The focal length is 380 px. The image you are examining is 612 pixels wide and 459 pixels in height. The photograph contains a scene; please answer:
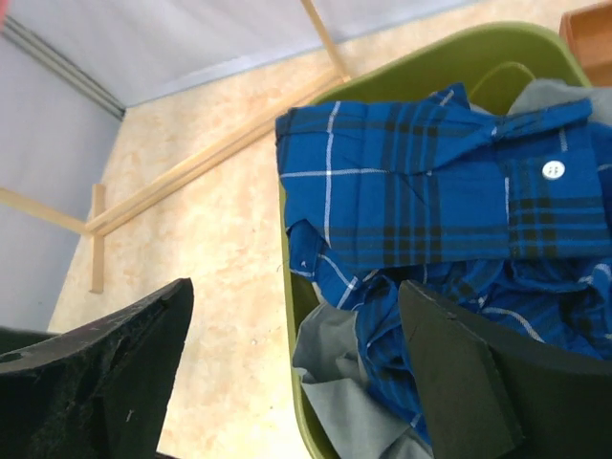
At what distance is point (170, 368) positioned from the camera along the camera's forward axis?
123mm

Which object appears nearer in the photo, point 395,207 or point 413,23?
point 395,207

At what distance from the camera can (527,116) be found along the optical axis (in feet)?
0.732

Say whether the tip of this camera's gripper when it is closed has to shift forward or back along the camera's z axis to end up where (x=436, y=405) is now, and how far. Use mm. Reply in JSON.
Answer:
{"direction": "back", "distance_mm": 40}

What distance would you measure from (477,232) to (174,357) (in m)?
0.189

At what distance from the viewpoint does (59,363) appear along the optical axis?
0.222 ft

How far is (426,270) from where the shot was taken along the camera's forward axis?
0.253 m

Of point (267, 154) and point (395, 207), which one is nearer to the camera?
point (395, 207)

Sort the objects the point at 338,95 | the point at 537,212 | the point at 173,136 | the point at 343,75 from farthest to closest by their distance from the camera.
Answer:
1. the point at 173,136
2. the point at 343,75
3. the point at 338,95
4. the point at 537,212

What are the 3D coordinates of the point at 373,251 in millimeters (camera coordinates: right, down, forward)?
(46, 12, 257)

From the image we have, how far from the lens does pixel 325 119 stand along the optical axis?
0.291m

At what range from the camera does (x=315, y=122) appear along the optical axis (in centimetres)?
29.6

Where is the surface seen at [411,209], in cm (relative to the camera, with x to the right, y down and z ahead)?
(7.1, -1.5, 25.1)

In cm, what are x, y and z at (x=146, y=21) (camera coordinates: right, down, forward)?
(-32.1, -42.6, 74.7)

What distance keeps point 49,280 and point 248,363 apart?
590 millimetres

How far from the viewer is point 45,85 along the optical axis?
84.4 centimetres

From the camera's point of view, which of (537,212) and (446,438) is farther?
(537,212)

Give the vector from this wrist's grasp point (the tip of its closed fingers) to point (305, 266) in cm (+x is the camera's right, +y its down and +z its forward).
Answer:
(0.3, 0.8, 16.5)

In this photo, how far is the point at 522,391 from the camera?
0.222ft

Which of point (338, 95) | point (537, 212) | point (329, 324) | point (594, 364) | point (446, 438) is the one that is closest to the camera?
point (594, 364)

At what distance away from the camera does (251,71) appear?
777 millimetres

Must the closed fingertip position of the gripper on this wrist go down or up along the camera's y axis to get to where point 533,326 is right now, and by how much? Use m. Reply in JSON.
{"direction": "down", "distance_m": 0.033}

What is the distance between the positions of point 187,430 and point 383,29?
0.717 metres

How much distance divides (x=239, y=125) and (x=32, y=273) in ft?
1.822

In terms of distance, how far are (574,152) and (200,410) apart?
529 mm

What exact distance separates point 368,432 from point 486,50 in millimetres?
362

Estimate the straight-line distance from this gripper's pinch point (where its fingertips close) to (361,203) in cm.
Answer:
12.9
